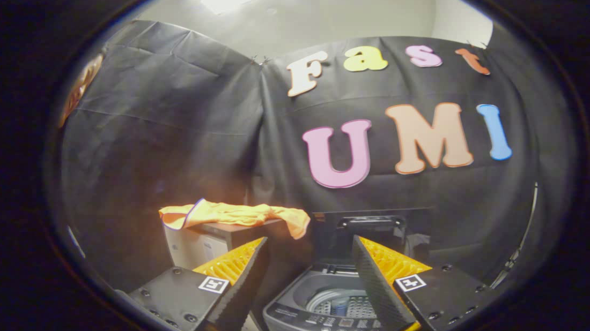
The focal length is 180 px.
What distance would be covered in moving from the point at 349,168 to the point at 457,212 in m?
0.476

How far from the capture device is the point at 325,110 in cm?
72.4

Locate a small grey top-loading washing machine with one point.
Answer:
[322,322]

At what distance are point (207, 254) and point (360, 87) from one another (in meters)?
0.827

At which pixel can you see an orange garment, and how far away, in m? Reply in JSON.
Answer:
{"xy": [236, 215], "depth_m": 0.326}

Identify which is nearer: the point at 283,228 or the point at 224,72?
the point at 283,228

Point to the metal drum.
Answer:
[340,305]

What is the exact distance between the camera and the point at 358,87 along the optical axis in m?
0.661

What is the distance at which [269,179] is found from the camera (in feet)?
2.709

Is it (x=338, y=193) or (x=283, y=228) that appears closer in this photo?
(x=283, y=228)

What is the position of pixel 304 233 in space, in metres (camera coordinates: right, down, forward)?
(0.019, 0.185, 0.390)

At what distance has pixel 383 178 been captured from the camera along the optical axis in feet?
1.885

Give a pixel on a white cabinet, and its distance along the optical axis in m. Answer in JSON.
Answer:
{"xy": [196, 248], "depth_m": 0.270}

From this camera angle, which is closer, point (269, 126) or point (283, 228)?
point (283, 228)

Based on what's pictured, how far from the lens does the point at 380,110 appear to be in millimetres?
589

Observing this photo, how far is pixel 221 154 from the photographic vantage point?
734 mm

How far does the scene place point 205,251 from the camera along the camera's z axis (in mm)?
255

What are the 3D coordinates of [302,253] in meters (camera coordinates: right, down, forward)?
(0.014, 0.293, 0.451)

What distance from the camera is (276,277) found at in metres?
0.326

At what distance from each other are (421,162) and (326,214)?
0.388 metres

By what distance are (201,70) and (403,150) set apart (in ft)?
3.376
